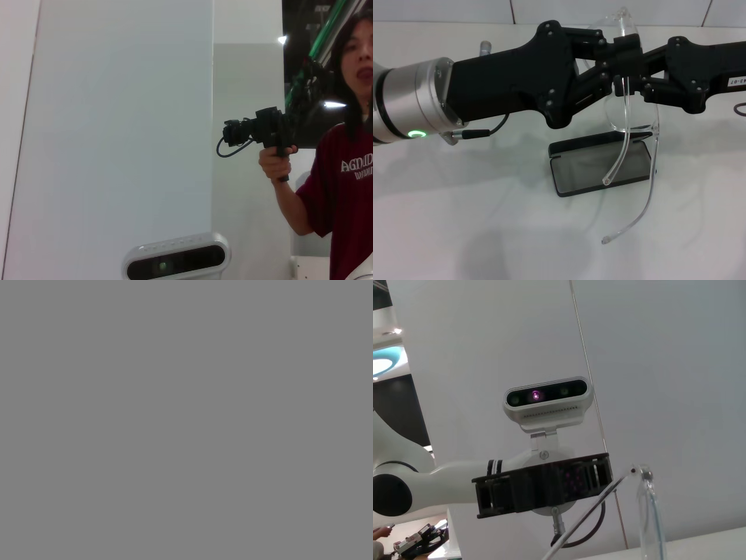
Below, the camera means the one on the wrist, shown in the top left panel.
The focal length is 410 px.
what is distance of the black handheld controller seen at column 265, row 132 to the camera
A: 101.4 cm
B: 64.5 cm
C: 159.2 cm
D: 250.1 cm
A: 101.4 cm

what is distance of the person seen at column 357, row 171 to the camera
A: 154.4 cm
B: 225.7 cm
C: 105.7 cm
C: 105.7 cm

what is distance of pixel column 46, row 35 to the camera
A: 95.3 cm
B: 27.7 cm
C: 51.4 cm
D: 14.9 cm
A: 95.3 cm

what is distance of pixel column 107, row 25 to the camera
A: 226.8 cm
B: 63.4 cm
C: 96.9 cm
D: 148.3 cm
C: 96.9 cm

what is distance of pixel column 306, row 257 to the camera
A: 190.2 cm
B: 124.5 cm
A: 190.2 cm

